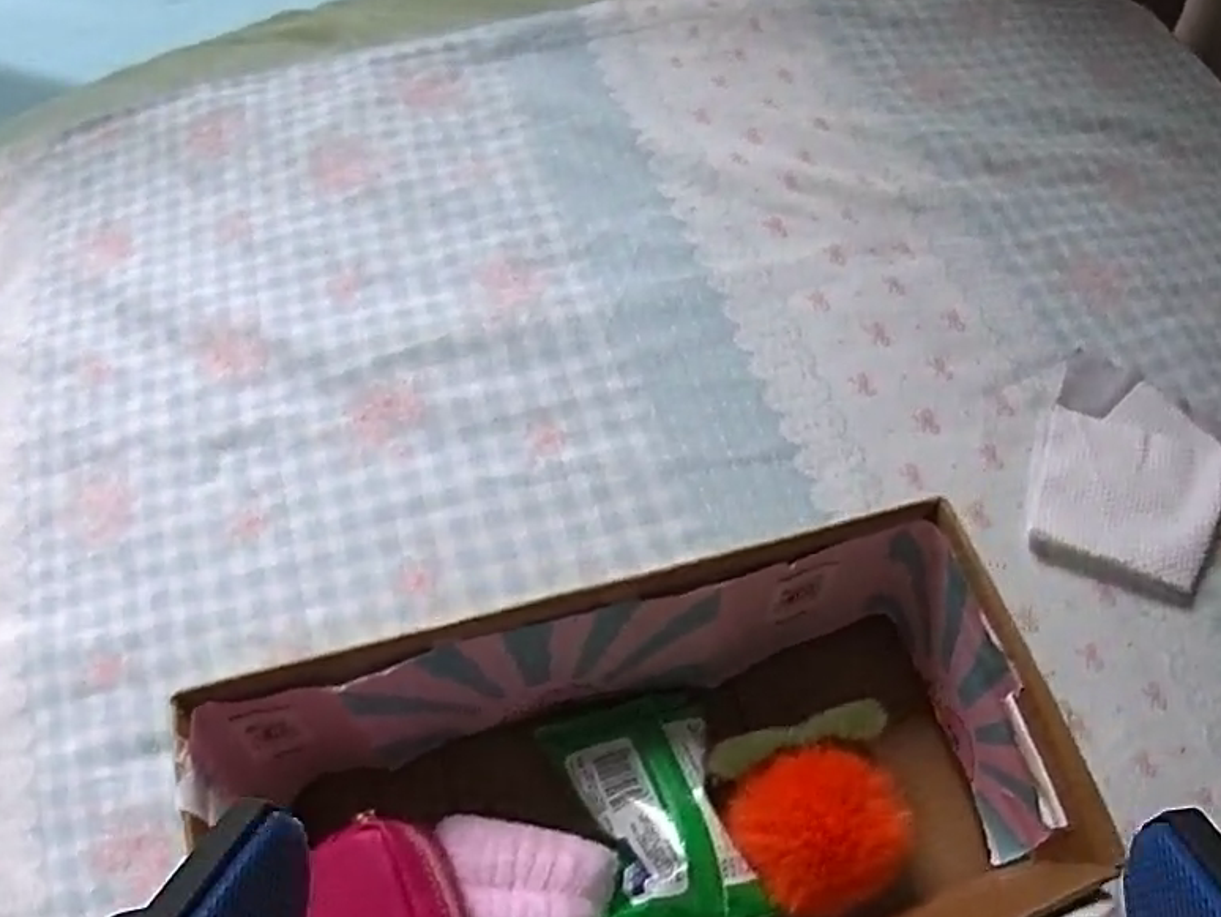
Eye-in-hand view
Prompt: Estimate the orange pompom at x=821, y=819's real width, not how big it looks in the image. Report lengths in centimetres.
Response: 6.6 cm

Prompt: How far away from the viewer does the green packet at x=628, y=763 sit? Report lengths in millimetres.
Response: 394 mm

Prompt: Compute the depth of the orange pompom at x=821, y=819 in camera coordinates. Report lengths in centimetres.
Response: 36.6 cm

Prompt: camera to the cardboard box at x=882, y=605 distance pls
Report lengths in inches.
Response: 17.7 in

